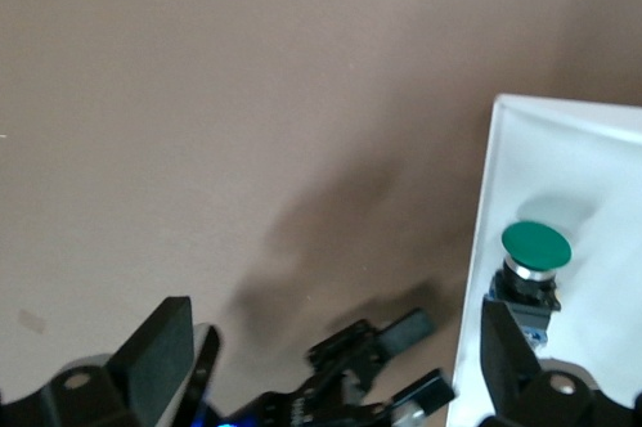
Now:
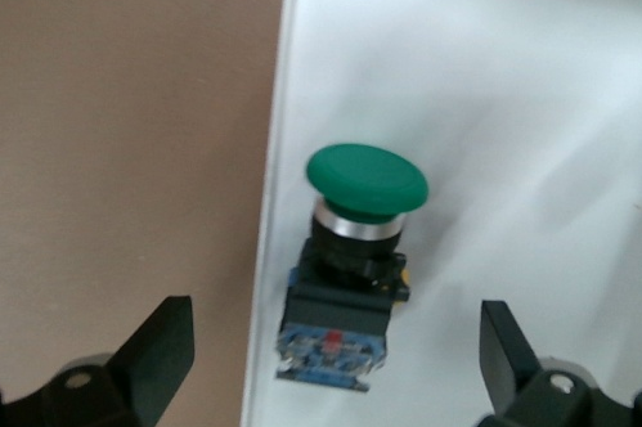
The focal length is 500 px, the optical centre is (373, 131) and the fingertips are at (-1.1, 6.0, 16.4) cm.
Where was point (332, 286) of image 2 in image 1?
[516, 302]
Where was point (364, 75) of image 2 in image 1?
[540, 186]
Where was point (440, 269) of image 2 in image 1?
[578, 288]
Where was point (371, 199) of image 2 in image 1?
[538, 260]
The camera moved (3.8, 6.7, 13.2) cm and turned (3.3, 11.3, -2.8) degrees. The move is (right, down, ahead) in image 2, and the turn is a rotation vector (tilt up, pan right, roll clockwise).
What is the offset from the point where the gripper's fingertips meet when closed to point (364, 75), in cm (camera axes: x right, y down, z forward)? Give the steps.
Match in image 1: (540, 186)
Lens distortion: small
With the camera's turn undone = (540, 186) rotated by (-3.3, -11.3, 2.8) degrees = (433, 218)
Parallax in y = 218 − 75 = 143 px
Pixels from centre = 218 − 131 = 87 px
Depth = (focal length × move down − pixels from centre × move ahead) ÷ parallax = (500 × 6.7 − 87 × 13.2) ÷ 143 = (3350 − 1148.4) ÷ 143 = 2201.6 ÷ 143 = 15.4 cm
Right of the camera = (x − centre x) × depth ÷ focal length = (364 − 373) × 15.4 ÷ 500 = -0.3 cm
Down from the camera = (y − centre y) × depth ÷ focal length = (75 − 131) × 15.4 ÷ 500 = -1.7 cm
From the fingertips = (right, down, depth) − fingertips = (-0.3, -1.7, 15.4) − (-1.1, 6.0, 16.4) = (0.8, -7.7, -1.0) cm
Is that point where the fingertips would close? no
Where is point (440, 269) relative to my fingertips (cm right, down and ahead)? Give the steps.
Match in image 1: (578, 288)
Lens distortion: small
With the camera's turn undone = (578, 288) rotated by (-3.3, -11.3, 2.8) degrees = (465, 318)
Parallax in y = 318 − 269 = 49 px
Pixels from centre = 318 − 131 = 187 px
Depth = (focal length × move down − pixels from centre × move ahead) ÷ parallax = (500 × 6.7 − 187 × 13.2) ÷ 49 = (3350 − 2468.4) ÷ 49 = 881.6 ÷ 49 = 18.0 cm
Right of the camera = (x − centre x) × depth ÷ focal length = (440 − 373) × 18.0 ÷ 500 = 2.4 cm
Down from the camera = (y − centre y) × depth ÷ focal length = (269 − 131) × 18.0 ÷ 500 = 5.0 cm
From the fingertips = (right, down, depth) − fingertips = (2.4, 5.0, 18.0) − (-1.1, 6.0, 16.4) = (3.5, -1.0, 1.6) cm
Is that point where the fingertips would close? no
